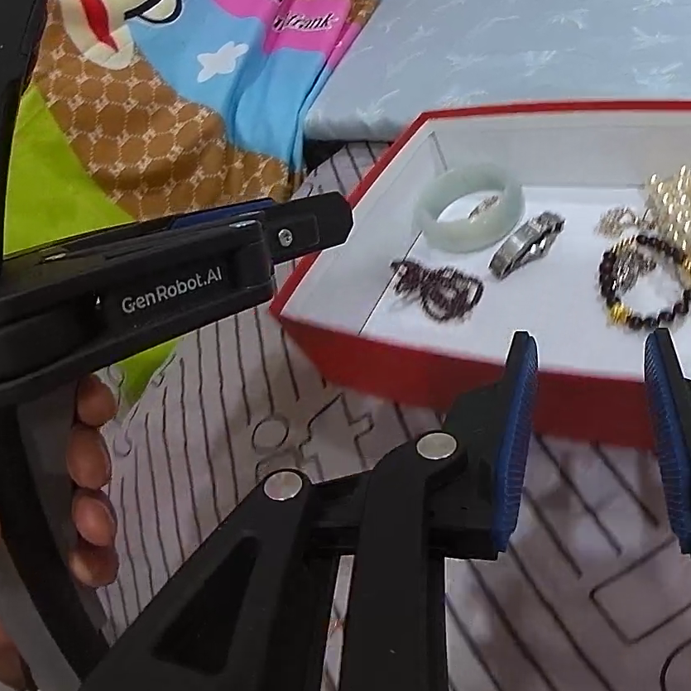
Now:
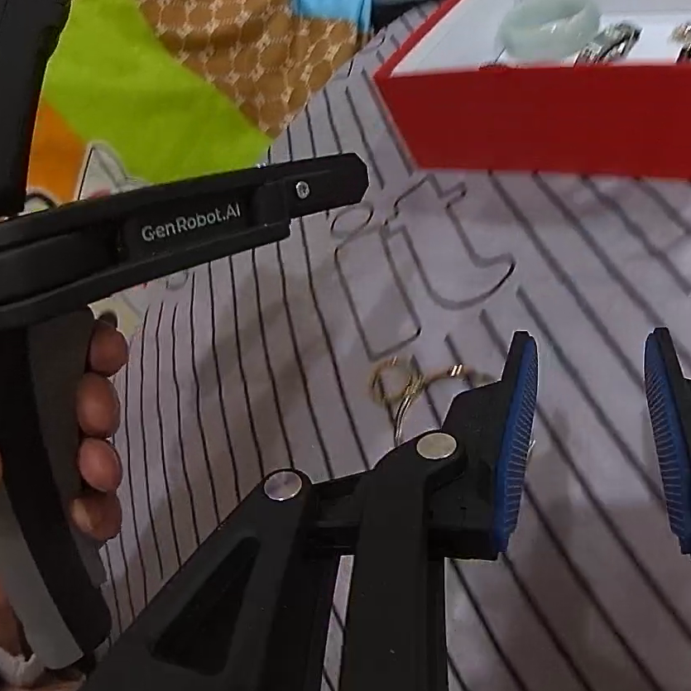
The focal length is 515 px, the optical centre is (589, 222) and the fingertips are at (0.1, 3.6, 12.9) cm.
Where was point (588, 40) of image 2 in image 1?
[508, 232]
